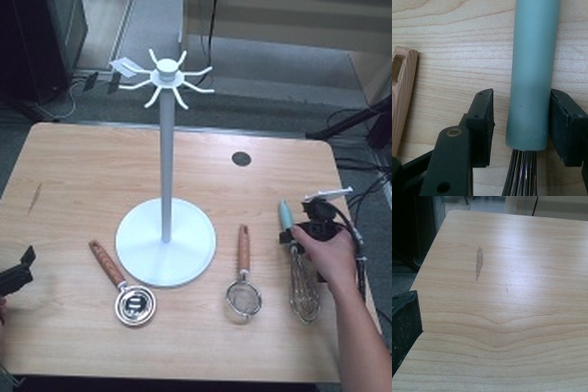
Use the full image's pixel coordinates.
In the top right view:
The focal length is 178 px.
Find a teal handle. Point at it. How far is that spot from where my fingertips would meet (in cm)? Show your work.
Where the fingertips would meet: pixel (523, 108), depth: about 11.2 cm
Teal handle: pixel (533, 73), depth: about 8.3 cm
Ahead = object depth - fingertip depth = 8.3 - 11.2 = -2.9 cm
Right of the fingertips: about 0.2 cm
Down from the fingertips: about -1.8 cm
Total distance = sqrt(ahead^2 + right^2 + down^2) = sqrt((-2.9)^2 + 0.2^2 + (-1.8)^2) = 3.4 cm
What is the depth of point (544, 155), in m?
0.111
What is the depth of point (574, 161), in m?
0.075
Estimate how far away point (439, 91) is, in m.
0.133
